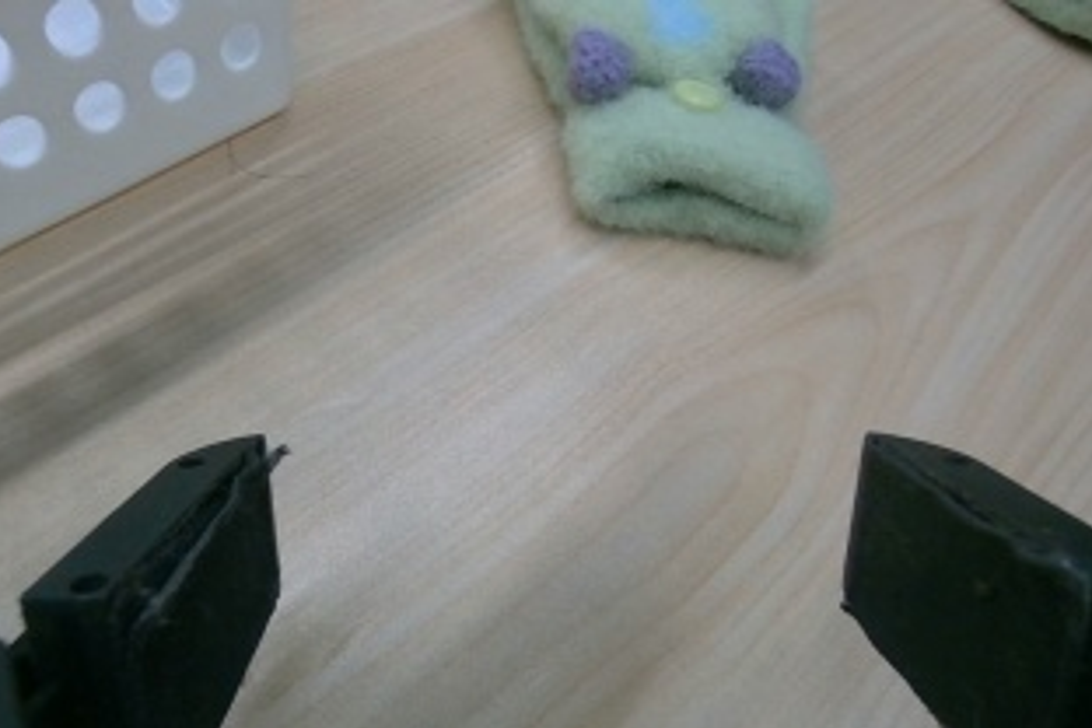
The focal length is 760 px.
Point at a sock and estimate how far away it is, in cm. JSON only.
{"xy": [677, 75], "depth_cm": 17.3}
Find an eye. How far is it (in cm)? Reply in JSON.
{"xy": [764, 78], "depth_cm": 17.5}
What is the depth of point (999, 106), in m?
0.225
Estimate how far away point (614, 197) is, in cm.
16.4
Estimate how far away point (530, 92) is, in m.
0.189
